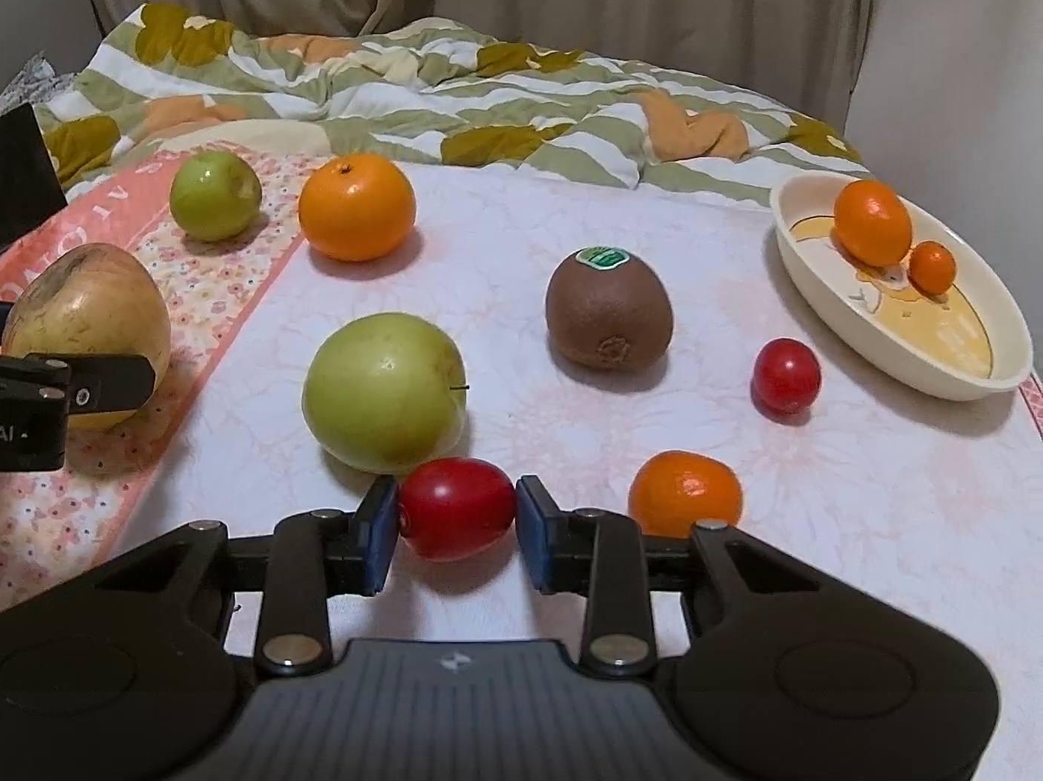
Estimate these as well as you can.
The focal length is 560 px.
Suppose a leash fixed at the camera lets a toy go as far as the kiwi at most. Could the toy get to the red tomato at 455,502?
yes
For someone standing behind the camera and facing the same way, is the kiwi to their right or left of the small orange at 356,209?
right
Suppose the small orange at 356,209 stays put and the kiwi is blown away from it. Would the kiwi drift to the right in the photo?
yes
